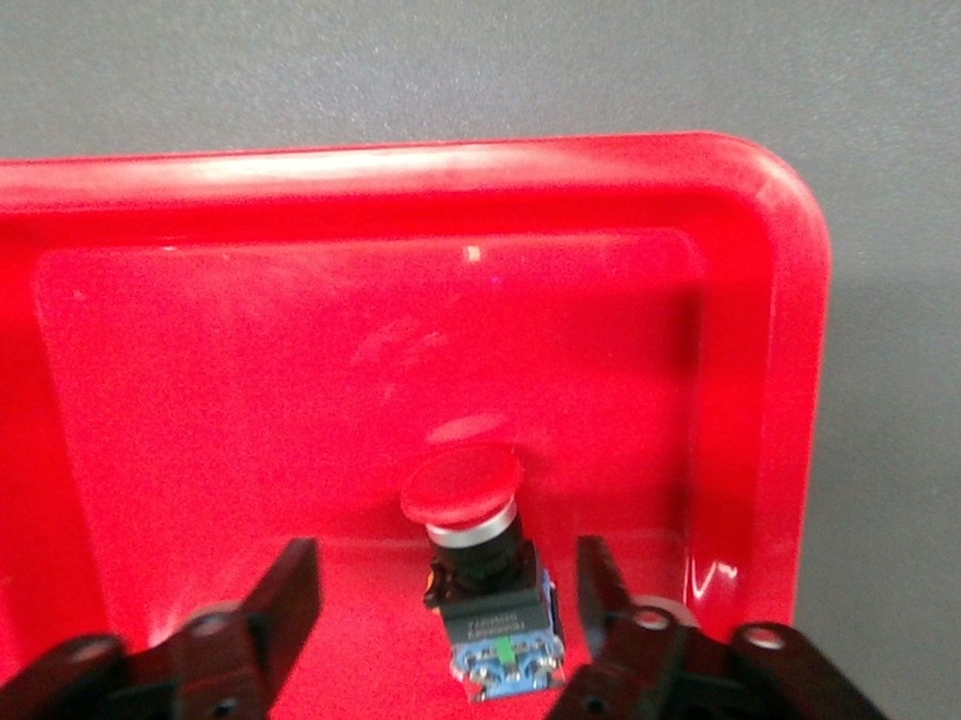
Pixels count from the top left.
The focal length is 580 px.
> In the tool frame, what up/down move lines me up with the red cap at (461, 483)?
2.5 centimetres up
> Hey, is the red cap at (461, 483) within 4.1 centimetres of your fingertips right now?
yes
